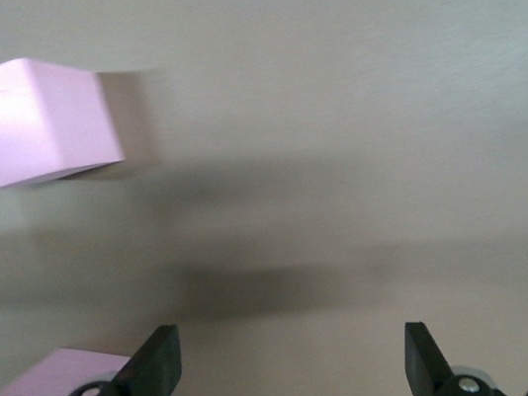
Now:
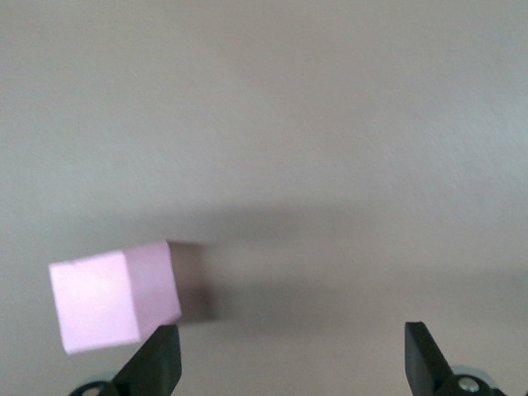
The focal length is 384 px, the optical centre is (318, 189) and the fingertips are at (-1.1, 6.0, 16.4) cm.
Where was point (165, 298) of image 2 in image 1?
[97, 137]
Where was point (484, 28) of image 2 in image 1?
out of view
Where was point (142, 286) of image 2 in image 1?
[62, 115]
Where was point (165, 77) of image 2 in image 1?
out of view
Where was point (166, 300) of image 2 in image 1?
[98, 139]
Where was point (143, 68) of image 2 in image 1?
out of view
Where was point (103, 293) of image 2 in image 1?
[2, 115]
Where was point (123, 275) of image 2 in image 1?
[31, 93]
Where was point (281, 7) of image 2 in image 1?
out of view
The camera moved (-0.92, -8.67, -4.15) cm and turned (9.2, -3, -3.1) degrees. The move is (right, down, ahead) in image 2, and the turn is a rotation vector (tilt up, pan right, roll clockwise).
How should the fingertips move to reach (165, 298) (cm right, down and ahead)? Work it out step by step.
Match in image 1: (97, 137)
Lens distortion: small
Corrected for the turn = (97, 137) rotated by (-9.2, 3, 3.1) degrees = (127, 189)
Parallax in y = 189 - 298 = -109 px
Pixels from centre = 189 - 189 = 0 px
Depth = (focal length · move down - pixels from centre · move ahead) / parallax = (384 · (-8.67) - 0 · (-4.15)) / (-109) = (-3329.28 - 0) / (-109) = -3329.28 / (-109) = 30.5 cm
Right of the camera ≈ -12.3 cm
Down from the camera ≈ 8.8 cm
From the fingertips = (right, down, depth) - fingertips = (-12.3, 8.8, 30.5) - (-1.1, 6.0, 16.4) = (-11.2, 2.8, 14.1) cm
Between the fingers? no
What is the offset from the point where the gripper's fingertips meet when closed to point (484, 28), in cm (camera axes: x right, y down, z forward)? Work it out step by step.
Match in image 1: out of view, so can't triangulate
Estimated depth ≈ 27.9 cm
Right of the camera ≈ 12.1 cm
Down from the camera ≈ -11.9 cm
From the fingertips = (right, down, depth) - fingertips = (12.1, -11.9, 27.9) - (-1.1, 6.0, 16.4) = (13.2, -17.9, 11.5) cm
Between the fingers? no
